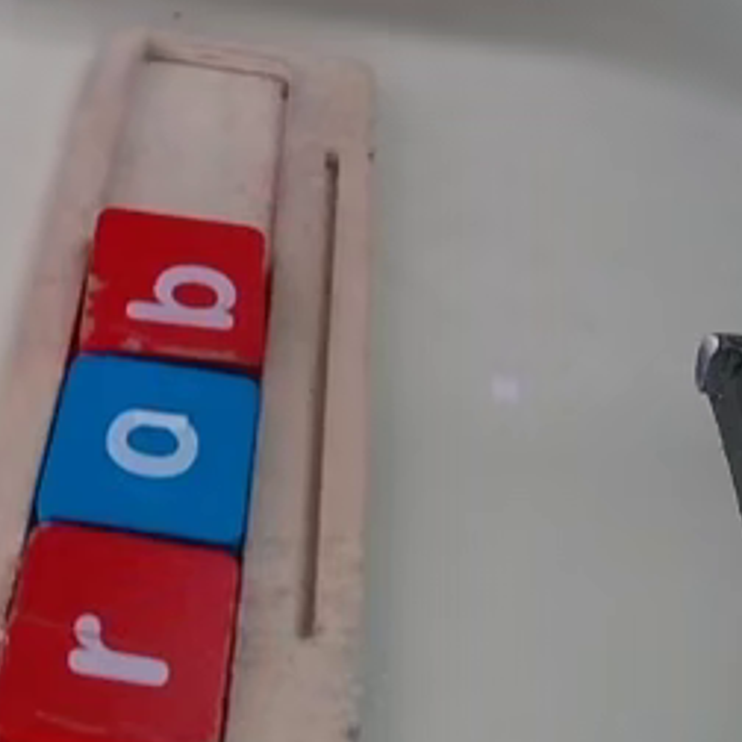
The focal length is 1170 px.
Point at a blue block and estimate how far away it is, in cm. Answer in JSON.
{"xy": [151, 446], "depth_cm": 18.1}
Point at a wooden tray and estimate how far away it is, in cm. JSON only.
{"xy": [195, 131], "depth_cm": 23.6}
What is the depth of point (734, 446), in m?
0.099
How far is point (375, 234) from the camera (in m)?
0.227
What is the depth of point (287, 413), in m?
0.193
